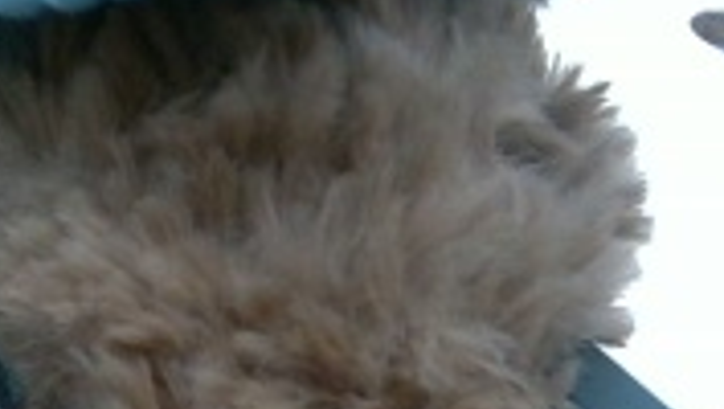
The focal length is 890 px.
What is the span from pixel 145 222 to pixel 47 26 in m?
0.023

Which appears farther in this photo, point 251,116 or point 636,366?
point 636,366

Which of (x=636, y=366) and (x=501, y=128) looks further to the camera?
(x=636, y=366)

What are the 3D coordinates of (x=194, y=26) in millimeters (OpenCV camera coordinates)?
(-16, -17, 85)

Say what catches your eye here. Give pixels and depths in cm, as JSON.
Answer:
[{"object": "brown plush toy", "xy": [300, 226], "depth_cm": 7.9}]

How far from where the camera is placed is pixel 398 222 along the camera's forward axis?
0.080 m

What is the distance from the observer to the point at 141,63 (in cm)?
8.4

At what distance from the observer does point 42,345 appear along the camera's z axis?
0.234 ft

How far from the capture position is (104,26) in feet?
0.275

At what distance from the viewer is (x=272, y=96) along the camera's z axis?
0.083m

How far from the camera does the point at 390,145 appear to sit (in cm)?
8.3

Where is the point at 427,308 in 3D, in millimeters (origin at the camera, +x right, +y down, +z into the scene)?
(5, 9, 78)

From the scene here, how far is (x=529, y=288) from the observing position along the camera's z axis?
3.21 inches

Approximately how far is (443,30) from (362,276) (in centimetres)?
2.8

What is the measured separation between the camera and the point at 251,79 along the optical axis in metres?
0.083

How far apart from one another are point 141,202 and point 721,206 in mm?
231

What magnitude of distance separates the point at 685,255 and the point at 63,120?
0.676 ft

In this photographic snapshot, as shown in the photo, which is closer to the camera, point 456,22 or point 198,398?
point 198,398
